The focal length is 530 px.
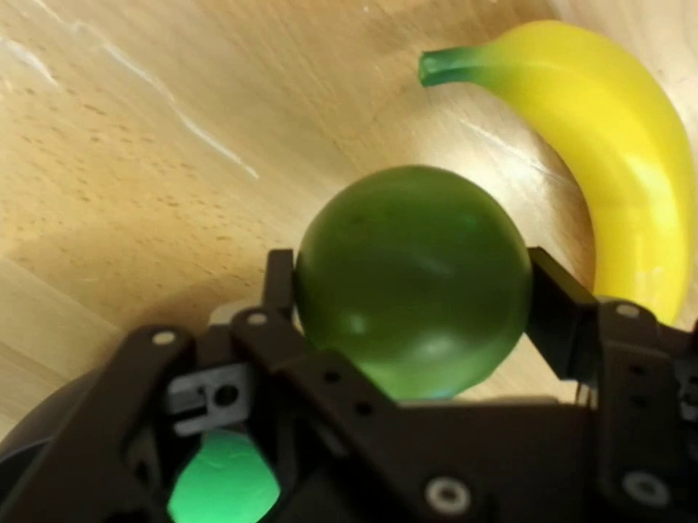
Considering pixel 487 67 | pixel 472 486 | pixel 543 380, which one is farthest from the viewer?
pixel 543 380

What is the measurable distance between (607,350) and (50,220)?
19.8 cm

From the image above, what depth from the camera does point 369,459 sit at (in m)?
0.073

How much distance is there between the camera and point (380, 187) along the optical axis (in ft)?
0.456

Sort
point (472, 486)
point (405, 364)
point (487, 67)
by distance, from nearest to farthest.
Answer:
point (472, 486) < point (405, 364) < point (487, 67)

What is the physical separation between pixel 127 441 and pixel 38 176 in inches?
5.92

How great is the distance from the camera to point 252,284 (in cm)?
23.0

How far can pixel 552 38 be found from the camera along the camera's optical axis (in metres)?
0.181

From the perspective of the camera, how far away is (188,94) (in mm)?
186

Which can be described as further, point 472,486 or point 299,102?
point 299,102

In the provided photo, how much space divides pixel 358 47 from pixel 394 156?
0.147ft

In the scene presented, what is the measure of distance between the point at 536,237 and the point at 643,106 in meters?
0.071

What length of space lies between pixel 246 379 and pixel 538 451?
0.188ft

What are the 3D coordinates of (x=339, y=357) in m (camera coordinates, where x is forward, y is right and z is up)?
(0.095, -0.002, -0.017)

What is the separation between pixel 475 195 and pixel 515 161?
0.094 m

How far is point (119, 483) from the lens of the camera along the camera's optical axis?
0.075 m

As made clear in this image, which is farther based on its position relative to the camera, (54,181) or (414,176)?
(54,181)

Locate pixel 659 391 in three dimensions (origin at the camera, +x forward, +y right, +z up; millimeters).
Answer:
(89, 50, -21)

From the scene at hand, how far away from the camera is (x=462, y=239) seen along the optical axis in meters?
0.132

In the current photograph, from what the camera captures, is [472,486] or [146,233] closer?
[472,486]

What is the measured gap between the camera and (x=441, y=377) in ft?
0.441

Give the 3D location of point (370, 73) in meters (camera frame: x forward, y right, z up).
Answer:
(0.196, 0.008, 0.069)

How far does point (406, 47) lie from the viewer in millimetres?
194
